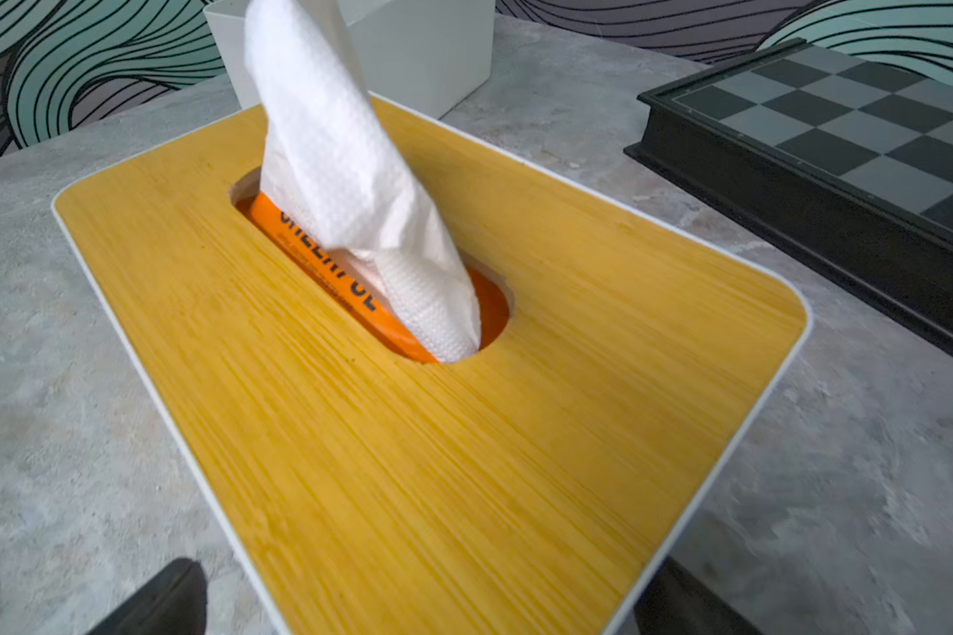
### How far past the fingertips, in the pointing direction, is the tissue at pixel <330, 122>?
About 2.9 cm, forward only.

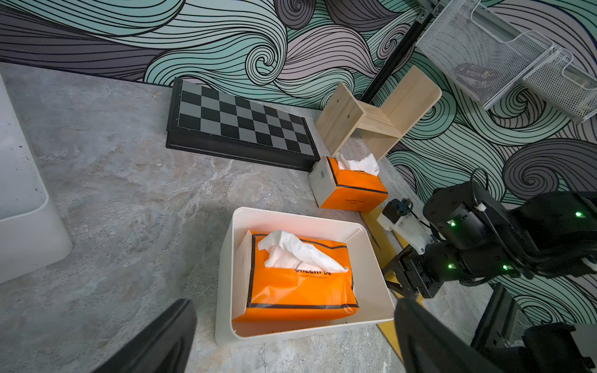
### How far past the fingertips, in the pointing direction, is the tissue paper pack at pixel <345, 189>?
About 31.5 cm, forward only.

